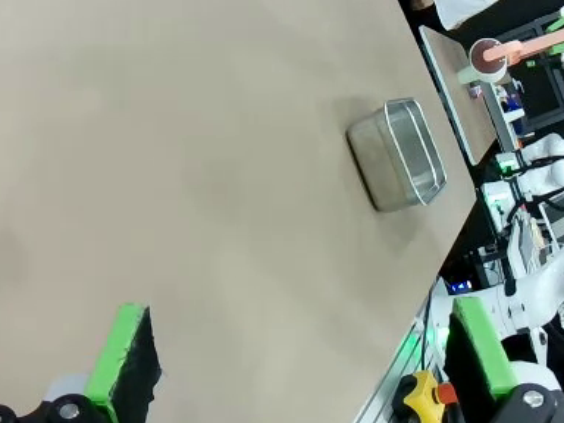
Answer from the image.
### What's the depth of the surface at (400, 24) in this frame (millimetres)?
1068 mm.

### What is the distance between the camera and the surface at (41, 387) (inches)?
8.4 in.

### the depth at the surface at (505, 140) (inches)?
126.2 in.

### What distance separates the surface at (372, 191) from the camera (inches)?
23.2 in.

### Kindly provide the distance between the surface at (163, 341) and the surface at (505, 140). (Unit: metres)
3.328 m.

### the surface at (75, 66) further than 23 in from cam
No.

